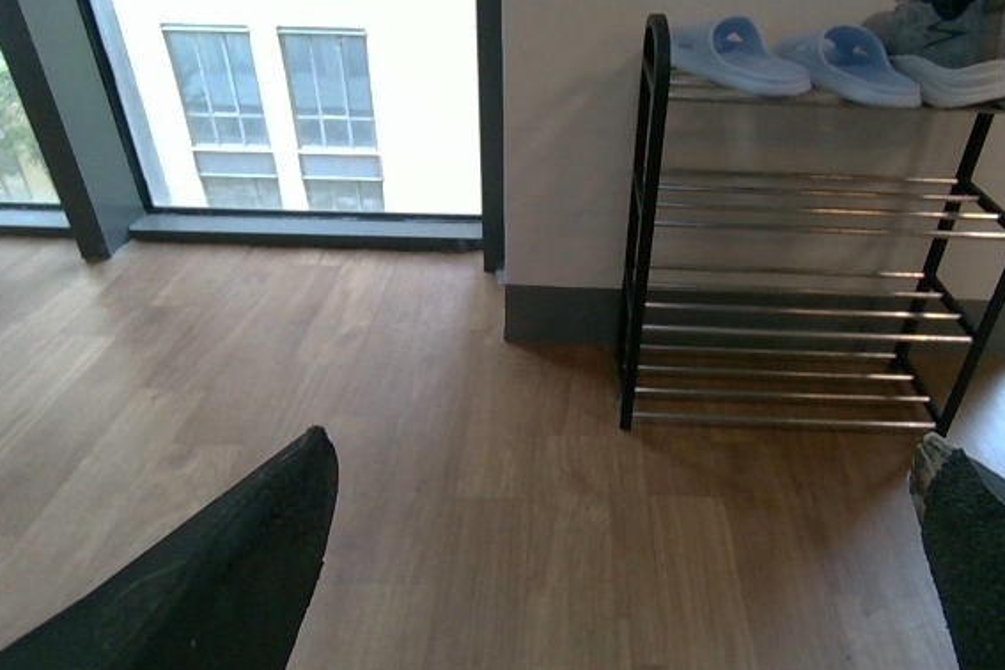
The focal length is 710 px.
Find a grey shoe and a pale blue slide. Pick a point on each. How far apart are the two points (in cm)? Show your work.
Grey shoe: pixel (942, 36), depth ~ 78.3 cm
Pale blue slide: pixel (844, 59), depth ~ 81.5 cm
Gap across the image ~ 9.8 cm
Depth gap = 81.5 - 78.3 = 3.2 cm
Total distance = sqrt(gap across the image**2 + depth gap**2) = sqrt(9.8**2 + 3.2**2) = 10.3 cm
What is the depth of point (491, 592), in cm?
78.2
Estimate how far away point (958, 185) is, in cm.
115.4
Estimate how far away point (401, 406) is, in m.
1.048
